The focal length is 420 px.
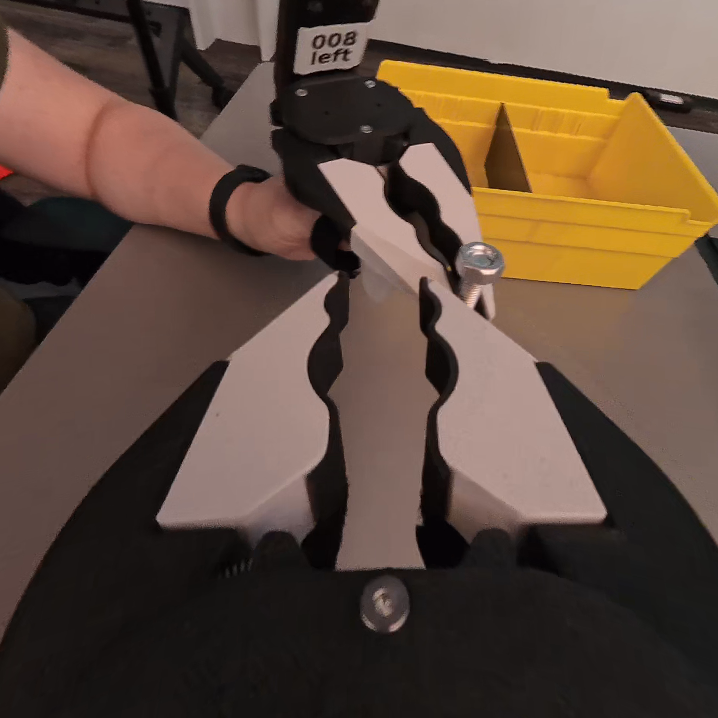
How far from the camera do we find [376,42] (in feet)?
7.716

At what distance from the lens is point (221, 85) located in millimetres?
1732

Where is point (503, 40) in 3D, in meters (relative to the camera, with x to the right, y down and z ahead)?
(0.861, -1.890, 2.225)

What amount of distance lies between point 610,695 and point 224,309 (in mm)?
340

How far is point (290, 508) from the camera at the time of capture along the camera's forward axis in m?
0.072

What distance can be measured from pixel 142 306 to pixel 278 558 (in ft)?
1.096

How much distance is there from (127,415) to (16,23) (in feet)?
10.076

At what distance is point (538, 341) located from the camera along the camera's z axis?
0.346m

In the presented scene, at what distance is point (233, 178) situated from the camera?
11.60 inches

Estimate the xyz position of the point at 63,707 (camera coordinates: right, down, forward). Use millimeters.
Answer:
(-29, 35, 49)

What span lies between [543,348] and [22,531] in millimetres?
365

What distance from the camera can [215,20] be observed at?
2.222 metres

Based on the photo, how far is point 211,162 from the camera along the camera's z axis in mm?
337

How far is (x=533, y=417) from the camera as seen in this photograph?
78 millimetres

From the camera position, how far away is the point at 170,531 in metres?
0.067

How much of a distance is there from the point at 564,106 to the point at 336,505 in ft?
1.665

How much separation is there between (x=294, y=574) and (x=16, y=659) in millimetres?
33

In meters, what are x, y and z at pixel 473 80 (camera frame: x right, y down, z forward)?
(0.121, -0.294, 0.403)
